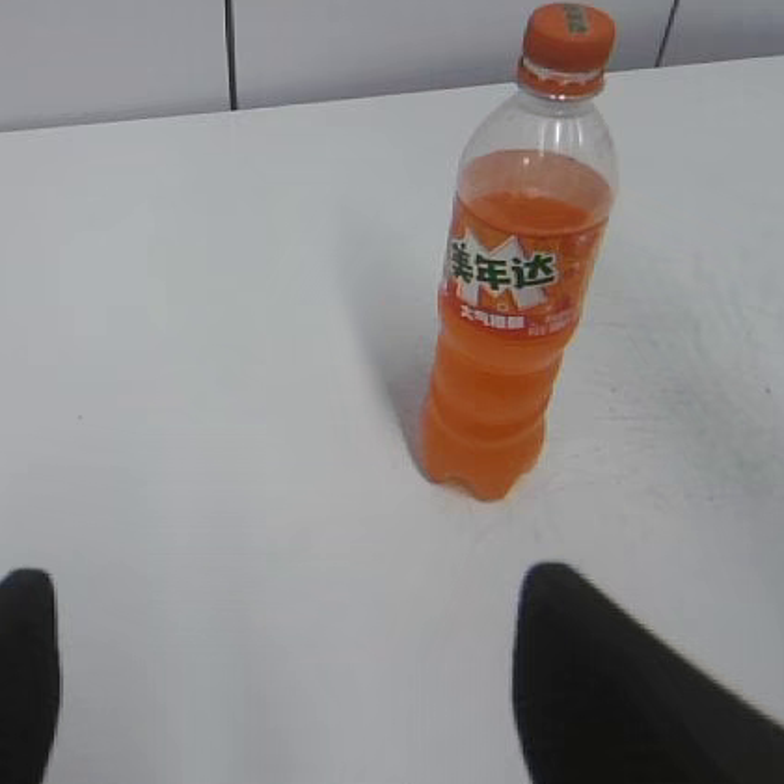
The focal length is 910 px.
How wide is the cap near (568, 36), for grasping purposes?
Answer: roughly 3 cm
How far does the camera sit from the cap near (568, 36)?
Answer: roughly 32 cm
